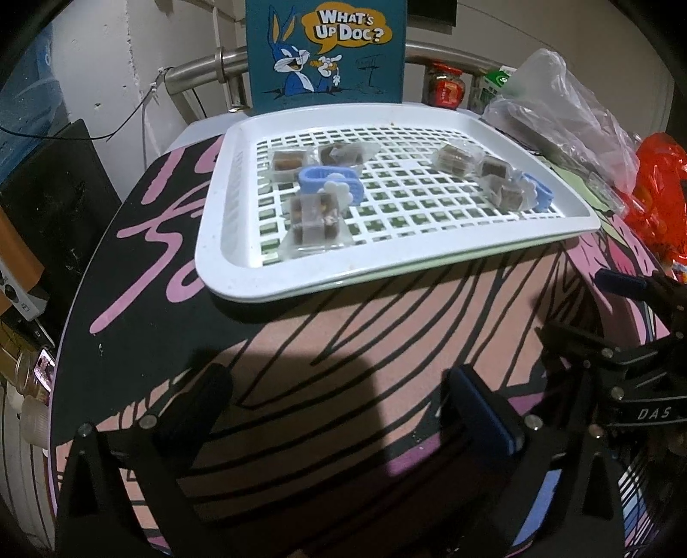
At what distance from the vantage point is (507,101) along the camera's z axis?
30.6 cm

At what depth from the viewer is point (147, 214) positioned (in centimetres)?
19.1

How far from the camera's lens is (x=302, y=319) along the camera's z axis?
5.13 inches

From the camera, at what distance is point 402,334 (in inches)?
4.93

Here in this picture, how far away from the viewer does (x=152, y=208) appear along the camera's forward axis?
196 millimetres

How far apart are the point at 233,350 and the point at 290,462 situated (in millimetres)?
60

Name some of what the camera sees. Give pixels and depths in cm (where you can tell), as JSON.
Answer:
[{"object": "white slotted plastic tray", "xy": [223, 223], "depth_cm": 12.4}, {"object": "white flower", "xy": [331, 183], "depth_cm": 14.6}, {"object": "teal cartoon-rabbit gift bag", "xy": [326, 47]}]

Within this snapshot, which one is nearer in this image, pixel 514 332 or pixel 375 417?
pixel 375 417

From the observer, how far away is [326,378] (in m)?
0.112

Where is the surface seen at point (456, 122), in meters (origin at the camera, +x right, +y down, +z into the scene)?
(0.159, -0.231, 0.283)

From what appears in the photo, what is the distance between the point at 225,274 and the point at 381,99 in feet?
1.407

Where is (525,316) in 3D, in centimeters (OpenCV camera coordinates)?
(11.1, 1.6, 12.9)

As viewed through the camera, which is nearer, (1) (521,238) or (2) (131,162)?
(1) (521,238)

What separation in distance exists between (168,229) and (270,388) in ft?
0.509

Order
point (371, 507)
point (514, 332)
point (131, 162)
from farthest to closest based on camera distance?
1. point (131, 162)
2. point (514, 332)
3. point (371, 507)

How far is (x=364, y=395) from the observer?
0.107 m

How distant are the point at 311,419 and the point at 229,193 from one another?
0.134m

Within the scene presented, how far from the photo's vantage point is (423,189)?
7.20 inches
